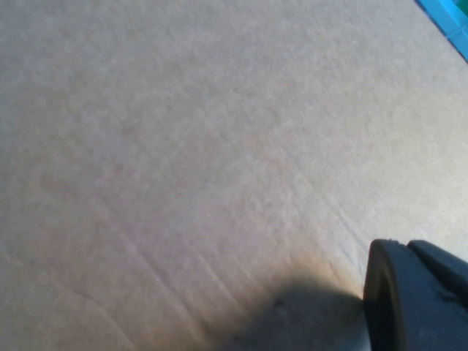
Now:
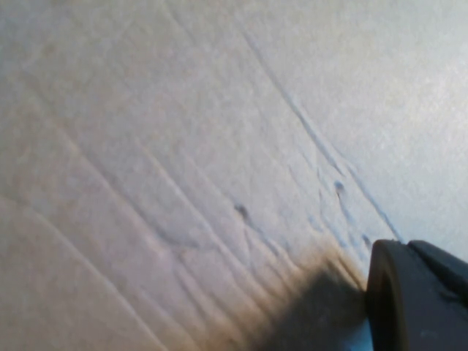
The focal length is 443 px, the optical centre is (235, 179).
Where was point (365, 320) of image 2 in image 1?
on the gripper
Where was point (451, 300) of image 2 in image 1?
on the gripper
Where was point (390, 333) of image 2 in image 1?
on the gripper
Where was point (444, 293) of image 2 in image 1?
on the gripper
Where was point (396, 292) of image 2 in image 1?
on the gripper
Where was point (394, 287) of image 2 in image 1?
on the gripper
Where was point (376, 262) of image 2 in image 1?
on the gripper
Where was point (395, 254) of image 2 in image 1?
on the gripper
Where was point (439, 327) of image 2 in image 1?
on the gripper
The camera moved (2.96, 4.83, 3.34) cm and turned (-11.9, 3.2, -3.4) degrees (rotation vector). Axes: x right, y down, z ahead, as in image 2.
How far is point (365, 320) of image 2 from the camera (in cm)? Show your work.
Match in image 1: it moves with the camera, so can't triangulate
Depth ≈ 12.1 cm
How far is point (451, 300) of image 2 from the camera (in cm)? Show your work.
Match in image 1: it moves with the camera, so can't triangulate
Depth ≈ 8.7 cm
